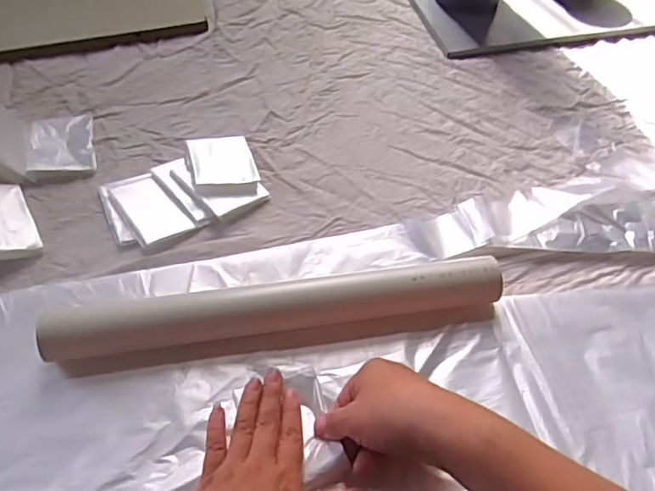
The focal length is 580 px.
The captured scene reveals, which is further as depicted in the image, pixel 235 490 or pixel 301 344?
pixel 301 344

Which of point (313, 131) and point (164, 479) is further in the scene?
point (313, 131)

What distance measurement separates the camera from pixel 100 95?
0.668 metres

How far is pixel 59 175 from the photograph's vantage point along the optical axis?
57.8cm

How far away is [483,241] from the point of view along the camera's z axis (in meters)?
0.528

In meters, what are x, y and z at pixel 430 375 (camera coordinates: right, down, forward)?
(0.080, 0.101, 0.455)

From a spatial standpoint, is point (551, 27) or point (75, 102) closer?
point (75, 102)

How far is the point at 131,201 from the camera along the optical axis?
548 mm

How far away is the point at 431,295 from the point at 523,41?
0.492 m

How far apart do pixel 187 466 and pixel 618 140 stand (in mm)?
549

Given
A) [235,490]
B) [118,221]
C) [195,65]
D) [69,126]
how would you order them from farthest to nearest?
[195,65], [69,126], [118,221], [235,490]

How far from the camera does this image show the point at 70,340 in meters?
0.432

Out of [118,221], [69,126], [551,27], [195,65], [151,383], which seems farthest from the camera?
[551,27]

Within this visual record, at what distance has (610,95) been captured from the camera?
695mm

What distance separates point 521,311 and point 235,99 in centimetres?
39.3

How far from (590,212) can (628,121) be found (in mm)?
184

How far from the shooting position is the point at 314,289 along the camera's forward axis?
0.475 metres

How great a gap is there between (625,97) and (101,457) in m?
0.669

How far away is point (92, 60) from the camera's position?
27.92 inches

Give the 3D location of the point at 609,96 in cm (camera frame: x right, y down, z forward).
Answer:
(33.3, -17.7, 69.5)

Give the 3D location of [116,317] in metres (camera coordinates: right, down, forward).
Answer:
(-0.163, 0.055, 0.445)

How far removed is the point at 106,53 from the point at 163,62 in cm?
7.4

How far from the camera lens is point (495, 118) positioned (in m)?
0.666
